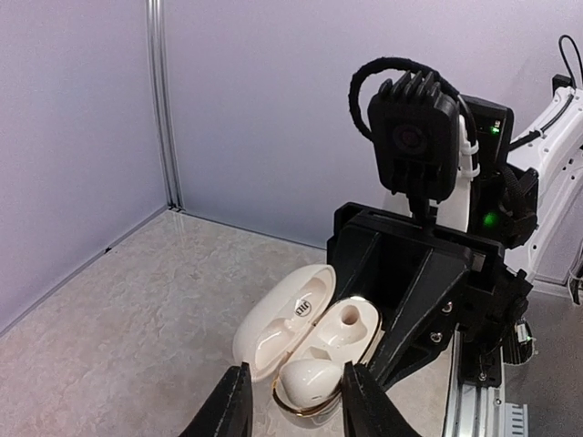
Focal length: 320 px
Q1. Please verify whether the lens is less than 5 centimetres from the spot at x=283, y=301. (yes/no)
A1. No.

Q2. Depth reading at the spot at x=322, y=267?
A2. 11.6 centimetres.

Q3. How far is the spot at x=379, y=242 from me, looking through this camera?
A3. 15.6 centimetres.

Q4. what depth is the spot at x=424, y=87 at
A4. 10.5 centimetres.

Q5. Measure the spot at x=197, y=386 to the spot at x=78, y=231, straight line.
A5. 44.3 centimetres.

Q6. Depth ordering question: the spot at x=78, y=231 in front of the spot at x=197, y=386 relative to the camera? (yes/no)
A6. No.

Q7. How far away does the spot at x=511, y=333 sit from the point where this was shot?
A7. 43.6 centimetres.

